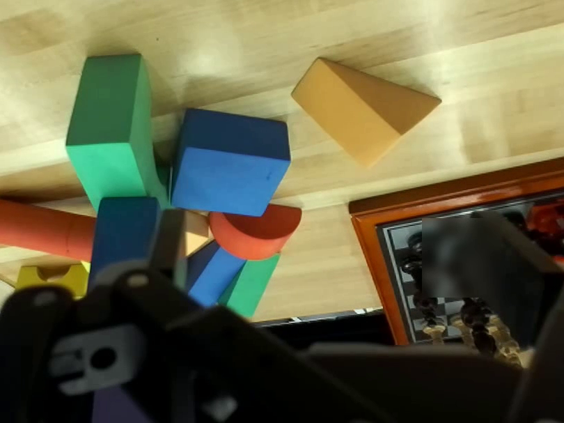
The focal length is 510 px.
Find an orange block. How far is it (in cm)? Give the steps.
Pixel: (367, 110)
Opposite edges: (327, 60), (401, 134)
Size in the image = √((401 − 327)² + (134 − 60)²) = 105 px
Actual size ≈ 6.7 cm
Depth = focal length × actual size / size in the image = 510 × 6.7 / 105 = 32.5 cm
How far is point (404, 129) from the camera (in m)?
0.319
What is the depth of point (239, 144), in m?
0.354
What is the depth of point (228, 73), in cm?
33.9
